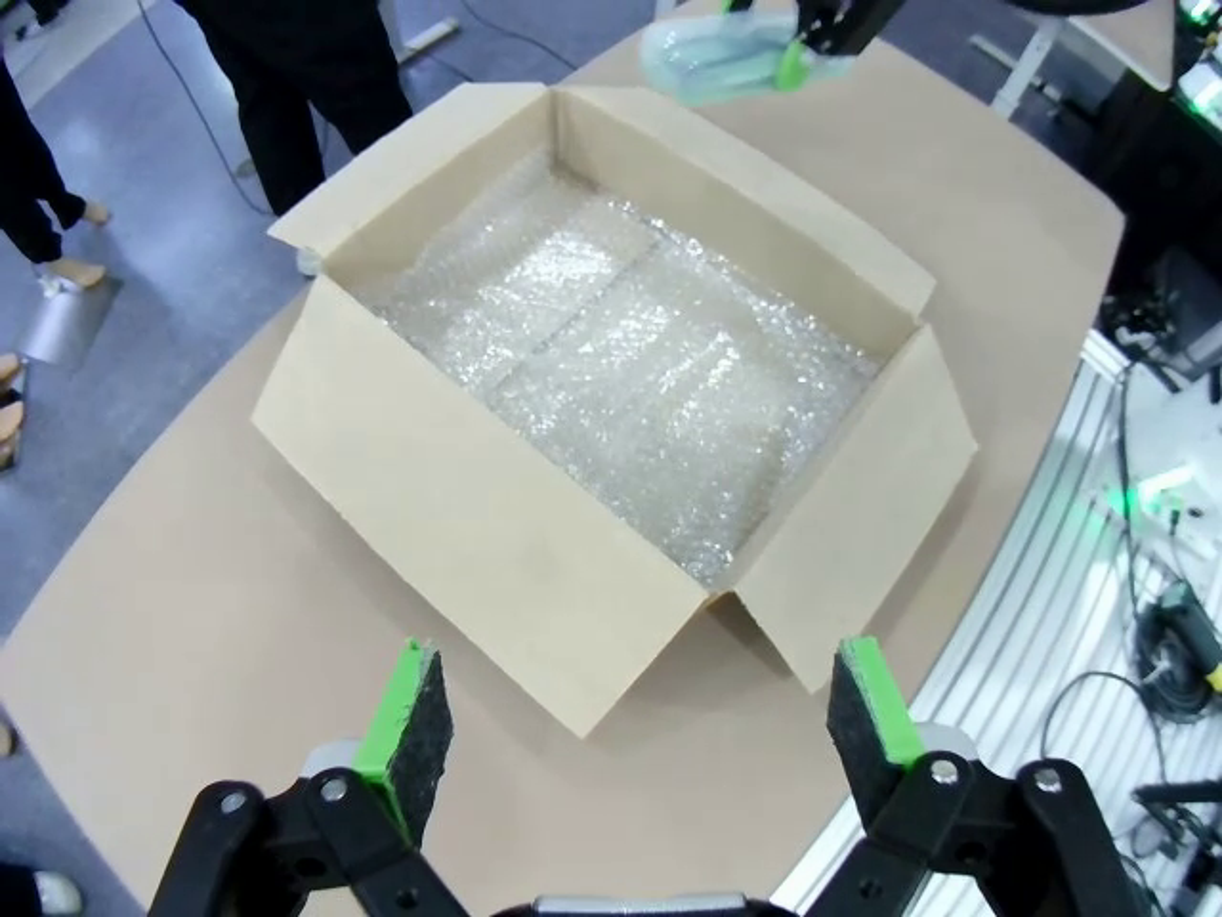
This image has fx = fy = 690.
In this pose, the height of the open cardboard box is 10.9 centimetres.
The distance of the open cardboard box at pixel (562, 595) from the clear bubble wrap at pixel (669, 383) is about 19.8 centimetres.
